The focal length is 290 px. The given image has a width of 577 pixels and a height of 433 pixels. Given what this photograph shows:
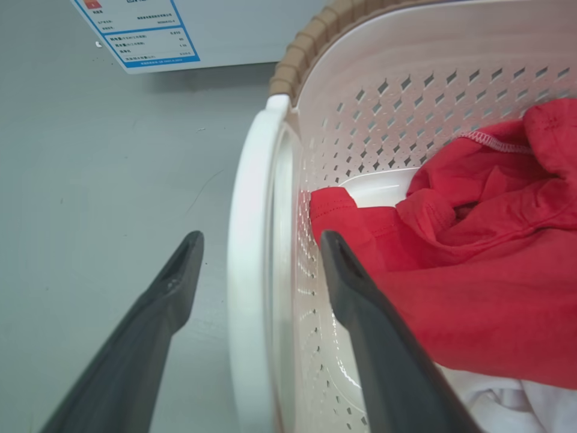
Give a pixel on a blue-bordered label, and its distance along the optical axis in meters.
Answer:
(141,30), 0.217 meters

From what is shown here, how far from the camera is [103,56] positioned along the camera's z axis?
1.002ft

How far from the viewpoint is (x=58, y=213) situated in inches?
10.05

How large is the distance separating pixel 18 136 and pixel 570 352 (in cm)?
45.4

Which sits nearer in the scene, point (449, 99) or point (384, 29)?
point (384, 29)

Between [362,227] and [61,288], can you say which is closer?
[362,227]

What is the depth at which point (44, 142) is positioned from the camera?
0.906ft

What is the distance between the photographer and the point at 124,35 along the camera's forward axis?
220 mm

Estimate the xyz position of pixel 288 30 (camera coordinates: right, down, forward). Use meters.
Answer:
(0.000, -0.135, 0.217)

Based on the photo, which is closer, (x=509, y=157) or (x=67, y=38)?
(x=509, y=157)

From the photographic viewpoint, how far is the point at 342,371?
18.5 cm

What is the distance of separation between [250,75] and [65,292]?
0.875ft

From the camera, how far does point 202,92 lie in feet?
0.96

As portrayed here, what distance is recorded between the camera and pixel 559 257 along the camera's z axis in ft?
0.46

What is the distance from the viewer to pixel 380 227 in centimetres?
19.0

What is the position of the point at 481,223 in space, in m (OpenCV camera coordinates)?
(0.106, 0.004, 0.169)

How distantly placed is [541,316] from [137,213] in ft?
0.93
